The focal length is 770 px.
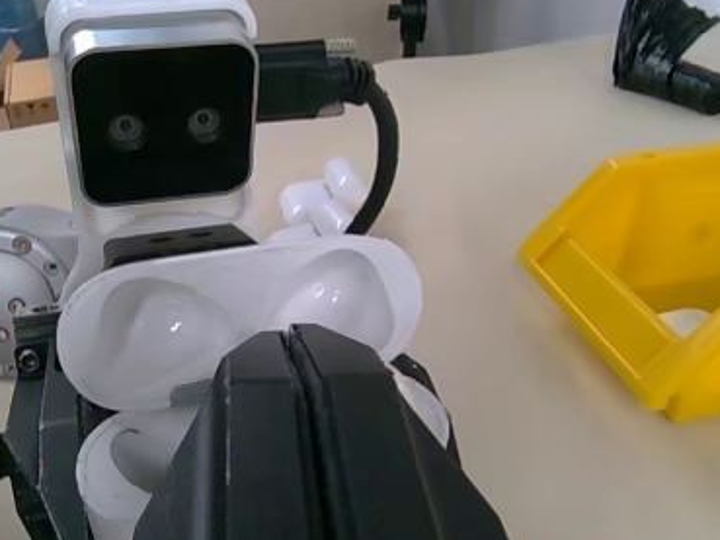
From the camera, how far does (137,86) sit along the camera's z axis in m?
0.162

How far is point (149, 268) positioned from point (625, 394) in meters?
0.293

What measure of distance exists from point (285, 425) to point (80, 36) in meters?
0.120

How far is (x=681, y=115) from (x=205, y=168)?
578 millimetres

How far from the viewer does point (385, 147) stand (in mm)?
226

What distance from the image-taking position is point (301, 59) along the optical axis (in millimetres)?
188

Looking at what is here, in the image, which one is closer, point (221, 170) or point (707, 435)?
point (221, 170)

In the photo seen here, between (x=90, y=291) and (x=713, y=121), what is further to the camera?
(x=713, y=121)

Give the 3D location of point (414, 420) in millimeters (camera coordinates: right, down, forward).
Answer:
(5, 15, 76)

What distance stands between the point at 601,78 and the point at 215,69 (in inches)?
25.50

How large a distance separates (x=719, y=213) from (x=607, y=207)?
0.216 ft

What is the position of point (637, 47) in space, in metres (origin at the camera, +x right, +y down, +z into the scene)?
(0.229, -0.186, 0.694)

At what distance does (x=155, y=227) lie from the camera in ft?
0.609

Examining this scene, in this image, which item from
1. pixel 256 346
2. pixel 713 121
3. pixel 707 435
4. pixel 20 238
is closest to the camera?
pixel 256 346

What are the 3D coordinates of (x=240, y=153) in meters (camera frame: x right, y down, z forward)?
(-0.029, -0.028, 0.182)

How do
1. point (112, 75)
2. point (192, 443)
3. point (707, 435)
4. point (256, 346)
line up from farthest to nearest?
1. point (707, 435)
2. point (112, 75)
3. point (256, 346)
4. point (192, 443)

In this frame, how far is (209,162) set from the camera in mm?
181

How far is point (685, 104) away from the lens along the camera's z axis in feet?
2.223

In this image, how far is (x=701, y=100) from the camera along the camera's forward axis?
663mm

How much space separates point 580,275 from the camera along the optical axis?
38.1 centimetres

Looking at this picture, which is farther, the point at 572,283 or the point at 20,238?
the point at 572,283

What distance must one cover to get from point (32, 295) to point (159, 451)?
15.4 cm

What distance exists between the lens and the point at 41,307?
0.243 meters
